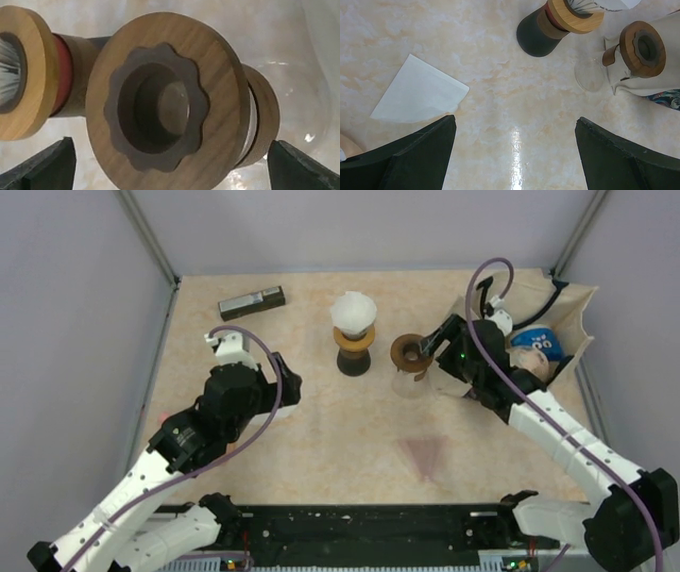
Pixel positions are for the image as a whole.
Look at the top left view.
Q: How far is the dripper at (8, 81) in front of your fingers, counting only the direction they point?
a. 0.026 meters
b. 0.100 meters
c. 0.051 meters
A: b. 0.100 meters
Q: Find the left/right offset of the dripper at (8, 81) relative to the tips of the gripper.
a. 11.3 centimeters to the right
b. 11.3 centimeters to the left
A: b. 11.3 centimeters to the left
